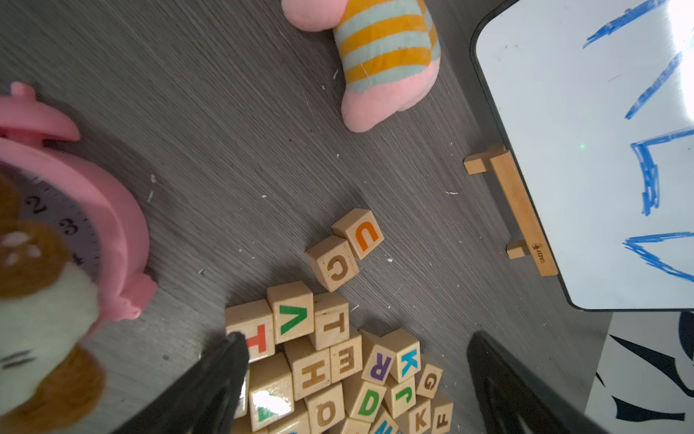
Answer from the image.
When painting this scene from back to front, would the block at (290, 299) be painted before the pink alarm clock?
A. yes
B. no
A
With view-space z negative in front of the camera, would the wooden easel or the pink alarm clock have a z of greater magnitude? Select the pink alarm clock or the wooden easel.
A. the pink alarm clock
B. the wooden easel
B
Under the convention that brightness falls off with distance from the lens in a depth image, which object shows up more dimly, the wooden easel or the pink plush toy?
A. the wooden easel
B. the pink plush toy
A
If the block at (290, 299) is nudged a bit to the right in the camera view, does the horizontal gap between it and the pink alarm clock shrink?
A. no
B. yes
A
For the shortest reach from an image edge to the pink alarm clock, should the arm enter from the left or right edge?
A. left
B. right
A
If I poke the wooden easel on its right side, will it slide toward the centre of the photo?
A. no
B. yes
B
